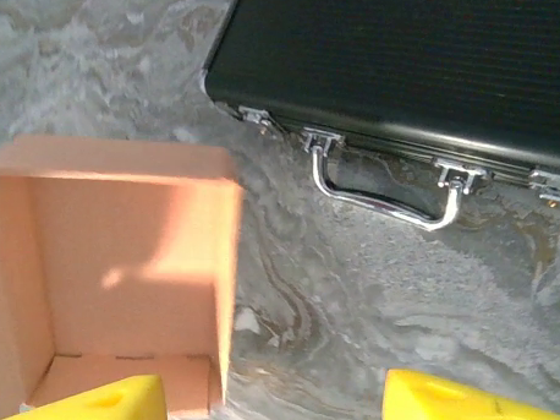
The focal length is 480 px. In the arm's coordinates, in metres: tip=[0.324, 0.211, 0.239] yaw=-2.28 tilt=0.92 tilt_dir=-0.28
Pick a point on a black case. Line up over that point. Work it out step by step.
Black case: at (492, 45)
Spot straight below the gripper: (460, 395)
Error right in the picture ≈ 0.054 m
Error up in the picture ≈ 0.172 m
Picture right, in the arm's axes = (cos(yaw), sin(yaw)) = (cos(-2.28), sin(-2.28)) = (-0.651, -0.759)
Picture up, in the arm's axes = (-sin(yaw), cos(yaw)) = (0.759, -0.651)
Move = error right × picture right + error up × picture up = 0.054 × (-0.651, -0.759) + 0.172 × (0.759, -0.651) = (0.095, -0.153) m
Target = tip + move = (0.324, 0.211) + (0.095, -0.153) = (0.419, 0.058) m
Length of the move = √(0.095² + (-0.153)²) = 0.180 m
Lined up before moving (within 0.02 m)? 0.180 ≥ 0.02, so no
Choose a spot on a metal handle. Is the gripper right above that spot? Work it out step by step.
Metal handle: at (320, 141)
Spot straight below the gripper: (460, 395)
Error right in the picture ≈ -0.059 m
Error up in the picture ≈ 0.163 m
Picture right, in the arm's axes = (cos(yaw), sin(yaw)) = (cos(-2.28), sin(-2.28)) = (-0.651, -0.759)
Picture up, in the arm's axes = (-sin(yaw), cos(yaw)) = (0.759, -0.651)
Move = error right × picture right + error up × picture up = -0.059 × (-0.651, -0.759) + 0.163 × (0.759, -0.651) = (0.162, -0.061) m
Target = tip + move = (0.324, 0.211) + (0.162, -0.061) = (0.486, 0.150) m
Length of the move = √(0.162² + (-0.061)²) = 0.173 m
Lined up (within 0.02 m)? 0.173 ≥ 0.02, so no
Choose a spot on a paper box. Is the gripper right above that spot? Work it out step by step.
Paper box: at (54, 274)
Spot straight below the gripper: (460, 395)
Error right in the picture ≈ -0.192 m
Error up in the picture ≈ 0.069 m
Picture right, in the arm's axes = (cos(yaw), sin(yaw)) = (cos(-2.28), sin(-2.28)) = (-0.651, -0.759)
Picture up, in the arm's axes = (-sin(yaw), cos(yaw)) = (0.759, -0.651)
Move = error right × picture right + error up × picture up = -0.192 × (-0.651, -0.759) + 0.069 × (0.759, -0.651) = (0.177, 0.101) m
Target = tip + move = (0.324, 0.211) + (0.177, 0.101) = (0.501, 0.312) m
Length of the move = √(0.177² + 0.101²) = 0.204 m
Lined up (within 0.02 m)? 0.204 ≥ 0.02, so no
